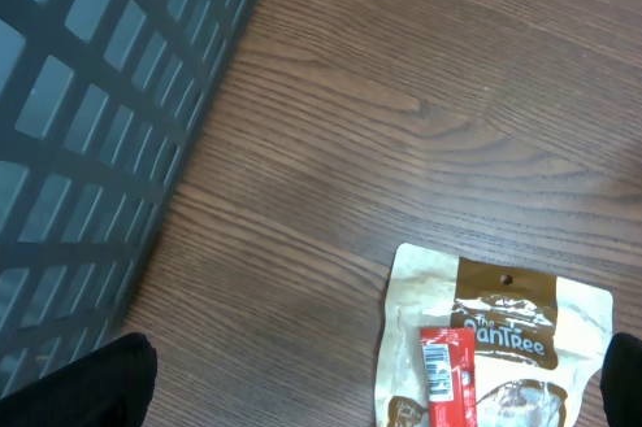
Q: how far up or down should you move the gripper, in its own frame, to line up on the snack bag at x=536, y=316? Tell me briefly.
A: Shift 4 inches down.
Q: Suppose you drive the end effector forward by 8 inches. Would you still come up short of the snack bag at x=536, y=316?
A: no
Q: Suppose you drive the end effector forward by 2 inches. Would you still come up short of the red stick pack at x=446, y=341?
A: yes
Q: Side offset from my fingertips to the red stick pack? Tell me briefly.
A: That's 2 inches to the right.
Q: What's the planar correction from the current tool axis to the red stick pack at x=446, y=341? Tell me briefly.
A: You'd move 2 inches to the right and 5 inches down.
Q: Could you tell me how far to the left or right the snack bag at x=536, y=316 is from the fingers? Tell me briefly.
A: Should be 4 inches to the right.
